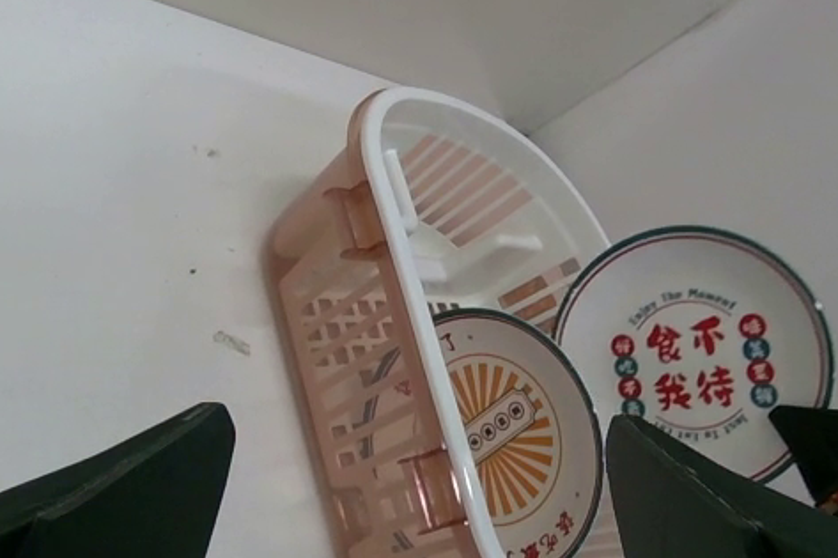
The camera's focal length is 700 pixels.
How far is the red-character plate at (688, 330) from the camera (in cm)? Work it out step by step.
True span ≈ 18.9 cm
Opposite edges: (570, 292), (829, 388)
Apparent span = √((829 − 570)² + (388 − 292)²) = 276 px
Distance from the camera = focal length × true span / apparent span = 700 × 18.9 / 276 = 47.9 cm
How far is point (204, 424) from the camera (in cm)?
13.6
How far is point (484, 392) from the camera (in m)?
0.498
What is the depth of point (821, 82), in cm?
81.9
